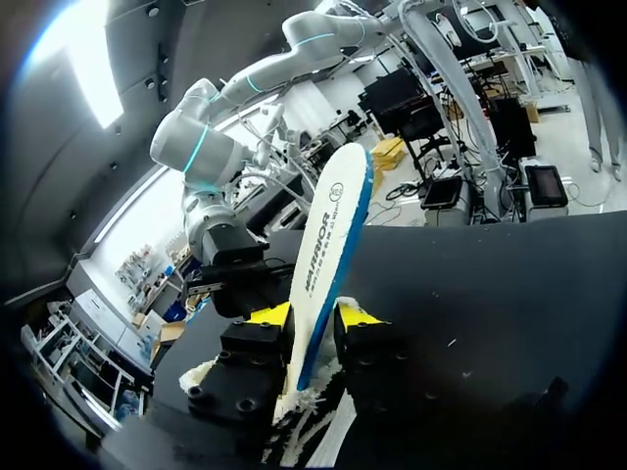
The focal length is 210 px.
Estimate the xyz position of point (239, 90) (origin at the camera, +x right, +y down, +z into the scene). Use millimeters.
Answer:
(-195, -359, 418)

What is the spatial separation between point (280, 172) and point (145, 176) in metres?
3.594

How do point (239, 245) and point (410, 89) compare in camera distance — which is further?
point (410, 89)

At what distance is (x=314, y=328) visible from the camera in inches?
3.61

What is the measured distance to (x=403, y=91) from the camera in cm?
110.8

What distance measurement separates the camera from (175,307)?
3.058m

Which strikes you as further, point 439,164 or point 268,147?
point 268,147

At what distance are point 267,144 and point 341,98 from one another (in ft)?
18.108

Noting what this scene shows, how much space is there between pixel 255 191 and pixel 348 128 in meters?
3.477

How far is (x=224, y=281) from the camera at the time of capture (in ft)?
0.647

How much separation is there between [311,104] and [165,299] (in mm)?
6161

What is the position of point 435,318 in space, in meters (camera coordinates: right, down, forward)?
(0.108, 0.080, 0.152)

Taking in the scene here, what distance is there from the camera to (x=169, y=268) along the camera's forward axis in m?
3.437

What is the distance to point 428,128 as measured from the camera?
5.197 ft

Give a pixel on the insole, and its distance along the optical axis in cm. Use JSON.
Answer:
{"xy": [328, 236], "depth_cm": 9.6}

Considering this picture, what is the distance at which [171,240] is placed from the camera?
12.301 ft

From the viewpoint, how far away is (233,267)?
20.8 centimetres

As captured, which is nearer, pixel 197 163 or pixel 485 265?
pixel 485 265
